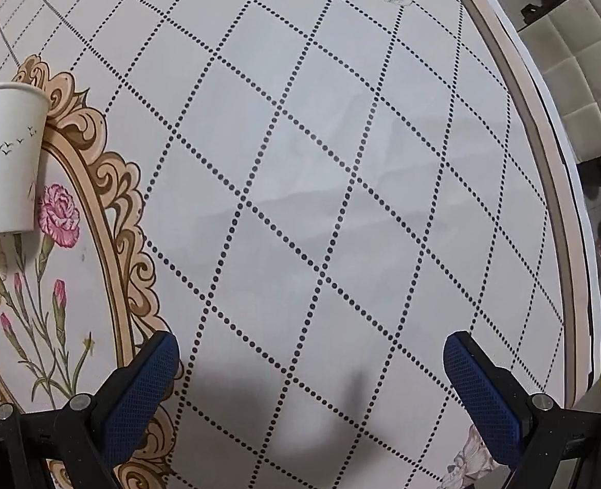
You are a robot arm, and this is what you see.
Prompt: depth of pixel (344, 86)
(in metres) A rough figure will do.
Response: 0.19 metres

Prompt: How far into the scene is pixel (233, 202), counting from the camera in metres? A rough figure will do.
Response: 0.18 metres

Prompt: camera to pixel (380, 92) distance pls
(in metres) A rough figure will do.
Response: 0.19 metres

